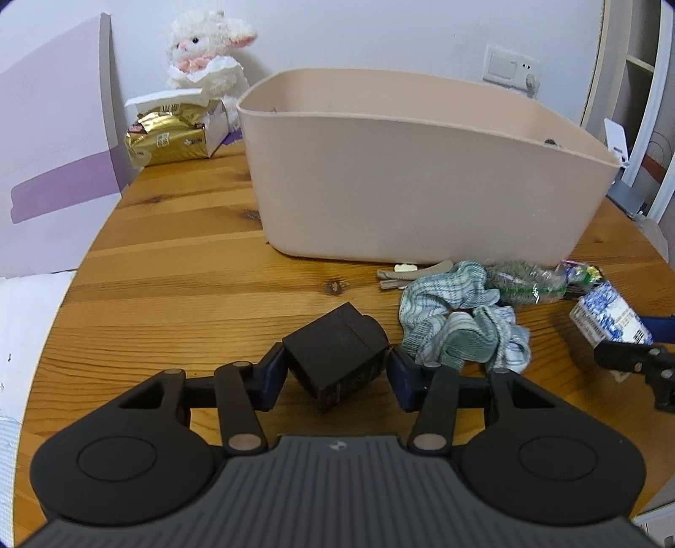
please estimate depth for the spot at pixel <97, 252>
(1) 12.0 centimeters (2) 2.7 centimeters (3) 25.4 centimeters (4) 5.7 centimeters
3
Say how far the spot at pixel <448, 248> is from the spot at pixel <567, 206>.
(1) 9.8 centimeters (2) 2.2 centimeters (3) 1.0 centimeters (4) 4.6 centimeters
1
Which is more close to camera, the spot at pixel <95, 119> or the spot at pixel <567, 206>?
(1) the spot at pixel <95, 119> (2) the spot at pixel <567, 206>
2
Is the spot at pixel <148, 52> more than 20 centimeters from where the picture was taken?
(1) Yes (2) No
1
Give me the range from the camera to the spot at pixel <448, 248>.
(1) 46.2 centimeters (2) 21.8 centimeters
2
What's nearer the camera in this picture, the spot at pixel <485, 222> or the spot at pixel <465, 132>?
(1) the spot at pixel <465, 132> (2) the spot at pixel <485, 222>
1
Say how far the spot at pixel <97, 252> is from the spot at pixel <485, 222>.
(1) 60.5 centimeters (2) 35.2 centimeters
2
